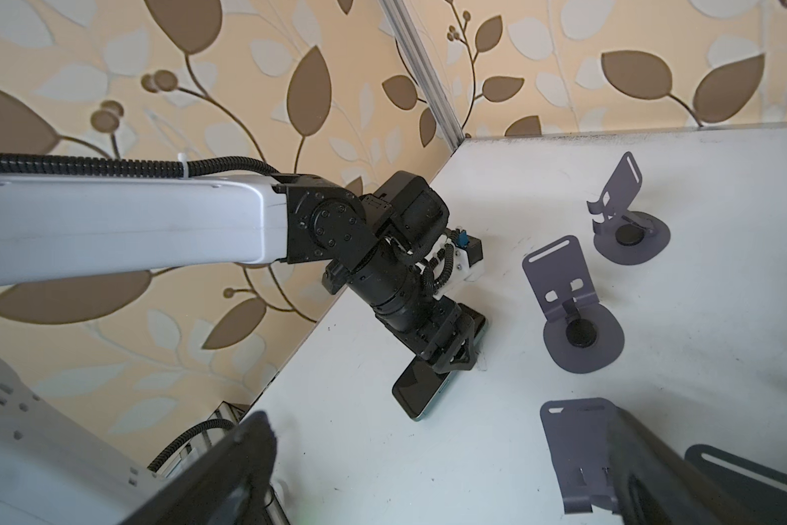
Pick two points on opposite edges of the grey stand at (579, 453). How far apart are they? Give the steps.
Physical size ≈ 8.6 cm
Opposite edges: (579, 399), (580, 513)
Apparent size = sqrt((580 - 579)^2 + (513 - 399)^2) = 114 px
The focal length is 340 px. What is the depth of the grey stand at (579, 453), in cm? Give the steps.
Distance = focal length * physical size / apparent size = 340 * 8.6 / 114 = 25.6 cm
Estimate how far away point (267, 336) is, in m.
0.644
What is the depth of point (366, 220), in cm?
31.9
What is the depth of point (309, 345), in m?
0.603
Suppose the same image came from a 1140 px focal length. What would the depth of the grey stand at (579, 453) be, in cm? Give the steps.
Distance = focal length * physical size / apparent size = 1140 * 8.6 / 114 = 86.0 cm
